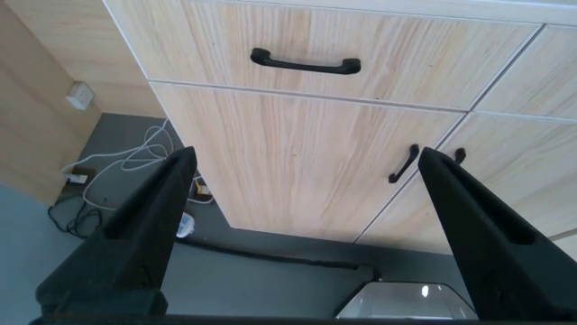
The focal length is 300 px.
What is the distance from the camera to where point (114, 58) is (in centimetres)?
110.3

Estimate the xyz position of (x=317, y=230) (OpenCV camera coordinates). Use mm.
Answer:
(109, 218, 1047)

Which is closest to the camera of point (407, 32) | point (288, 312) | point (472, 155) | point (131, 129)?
point (407, 32)

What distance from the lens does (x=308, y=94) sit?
17.70 inches

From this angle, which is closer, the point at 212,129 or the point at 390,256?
the point at 212,129

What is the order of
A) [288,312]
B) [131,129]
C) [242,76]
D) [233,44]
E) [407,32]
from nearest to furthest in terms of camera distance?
1. [407,32]
2. [233,44]
3. [242,76]
4. [288,312]
5. [131,129]

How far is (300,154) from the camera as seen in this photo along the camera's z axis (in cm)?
61.0

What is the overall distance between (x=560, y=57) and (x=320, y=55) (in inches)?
10.87

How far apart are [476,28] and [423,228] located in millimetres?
709

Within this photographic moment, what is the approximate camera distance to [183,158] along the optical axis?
122 mm

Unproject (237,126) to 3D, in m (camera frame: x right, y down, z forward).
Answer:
(-0.090, -0.076, 0.547)

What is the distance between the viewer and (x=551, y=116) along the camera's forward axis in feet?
1.402

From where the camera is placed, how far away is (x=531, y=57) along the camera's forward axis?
1.142 feet

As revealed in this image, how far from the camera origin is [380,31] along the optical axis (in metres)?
0.344

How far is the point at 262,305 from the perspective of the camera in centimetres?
106.7

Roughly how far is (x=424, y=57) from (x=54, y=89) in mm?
1343

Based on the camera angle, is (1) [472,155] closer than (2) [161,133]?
Yes

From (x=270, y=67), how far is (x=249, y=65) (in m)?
0.030

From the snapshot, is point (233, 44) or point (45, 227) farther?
point (45, 227)

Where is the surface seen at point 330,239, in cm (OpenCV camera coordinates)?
(16.6, 27.0, 113.4)

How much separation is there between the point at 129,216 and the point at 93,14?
45.14 inches

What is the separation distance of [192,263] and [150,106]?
0.704m

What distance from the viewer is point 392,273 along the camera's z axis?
1.118m
